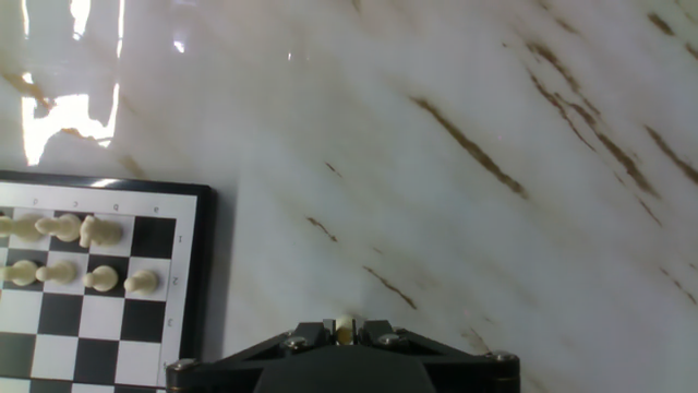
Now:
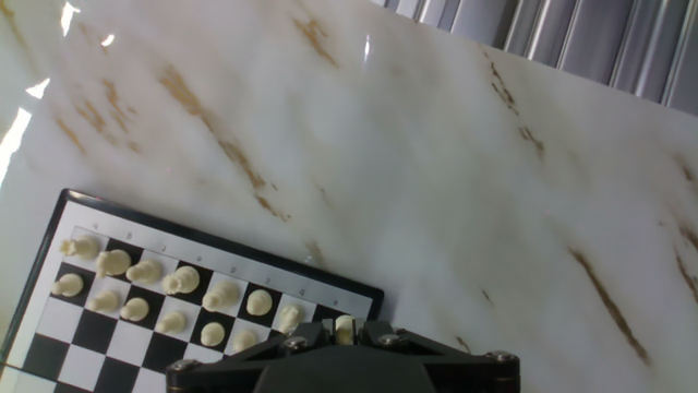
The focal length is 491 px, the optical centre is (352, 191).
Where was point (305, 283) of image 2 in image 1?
[119, 197]
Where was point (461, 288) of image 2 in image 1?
[302, 167]
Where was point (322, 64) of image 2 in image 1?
out of view
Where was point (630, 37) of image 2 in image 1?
out of view
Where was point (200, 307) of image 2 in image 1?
[7, 248]
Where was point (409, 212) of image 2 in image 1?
[227, 99]
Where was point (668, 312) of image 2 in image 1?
[534, 138]
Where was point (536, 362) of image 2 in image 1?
[400, 226]
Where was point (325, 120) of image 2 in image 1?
[113, 24]
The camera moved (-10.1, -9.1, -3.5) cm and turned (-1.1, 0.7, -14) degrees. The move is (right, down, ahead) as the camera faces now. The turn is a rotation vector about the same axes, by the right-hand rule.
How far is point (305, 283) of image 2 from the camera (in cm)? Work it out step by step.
In image 1: (119, 197)
Lens distortion: small
Corrected for the turn = (119, 197) rotated by (1.1, -0.7, 14) degrees = (118, 130)
Parallax in x = 118 − 305 = -187 px
Pixels from centre = 118 − 352 = -234 px
Depth = (focal length × move right − pixels from centre × move ahead) / parallax = (491 × (-10.1) − (-234) × (-3.5)) / (-187) = (-4959.1 − 819) / (-187) = -5778.1 / (-187) = 30.9 cm
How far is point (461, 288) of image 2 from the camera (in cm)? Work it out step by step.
In image 1: (302, 167)
Lens distortion: small
Corrected for the turn = (302, 167) rotated by (1.1, -0.7, 14) degrees = (304, 145)
Parallax in x = 304 − 461 = -157 px
Pixels from centre = 304 − 352 = -48 px
Depth = (focal length × move right − pixels from centre × move ahead) / parallax = (491 × (-10.1) − (-48) × (-3.5)) / (-157) = (-4959.1 − 168) / (-157) = -5127.1 / (-157) = 32.7 cm
